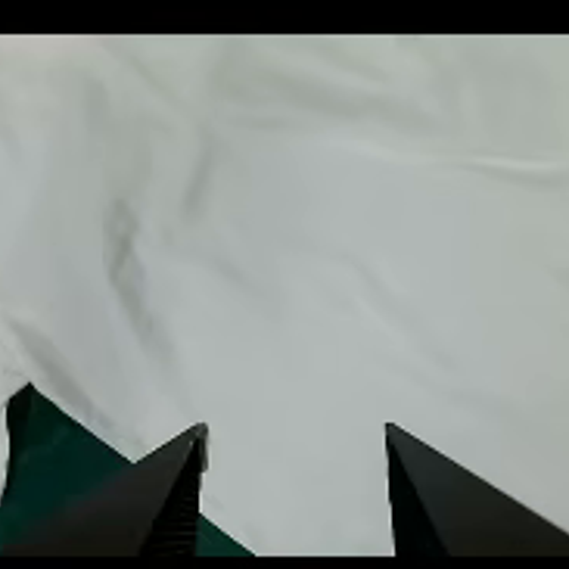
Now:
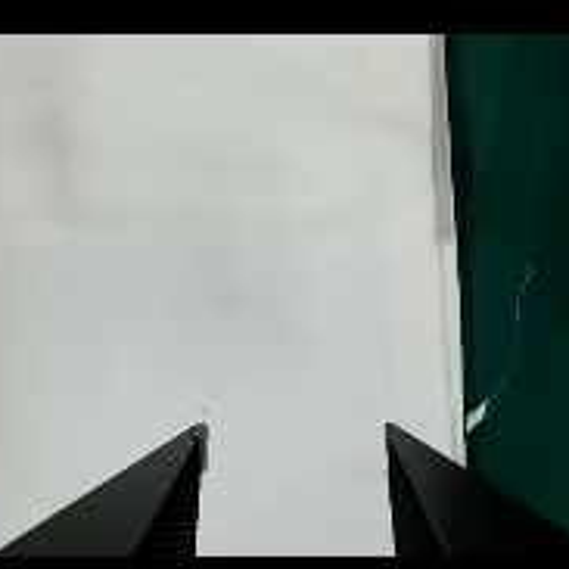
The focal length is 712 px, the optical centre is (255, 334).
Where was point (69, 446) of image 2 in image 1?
[300, 479]
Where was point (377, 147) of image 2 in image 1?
out of view
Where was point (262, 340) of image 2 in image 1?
[527, 460]
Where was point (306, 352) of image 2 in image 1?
[563, 485]
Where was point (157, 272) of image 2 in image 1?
[455, 370]
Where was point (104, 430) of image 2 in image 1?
[339, 478]
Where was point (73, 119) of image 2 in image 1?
[438, 226]
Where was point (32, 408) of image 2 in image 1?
[282, 436]
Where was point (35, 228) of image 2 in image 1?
[361, 296]
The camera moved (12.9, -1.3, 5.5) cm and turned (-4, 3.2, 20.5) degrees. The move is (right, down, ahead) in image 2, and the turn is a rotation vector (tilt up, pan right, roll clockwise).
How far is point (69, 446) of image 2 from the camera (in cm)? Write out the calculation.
In image 1: (300, 479)
Lens distortion: small
With the camera's turn undone = (300, 479) rotated by (4, -3.2, -20.5) degrees = (299, 411)
Parallax in x = 299 - 69 = 230 px
Pixels from centre = 299 - 255 = 44 px
Depth = (focal length · move right - pixels from centre · move ahead) / parallax = (712 · 12.9 - 44 · 5.5) / 230 = (9184.8 - 242) / 230 = 8942.8 / 230 = 38.9 cm
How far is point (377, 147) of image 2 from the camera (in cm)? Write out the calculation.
In image 1: out of view, so can't triangulate
Estimated depth ≈ 28.8 cm
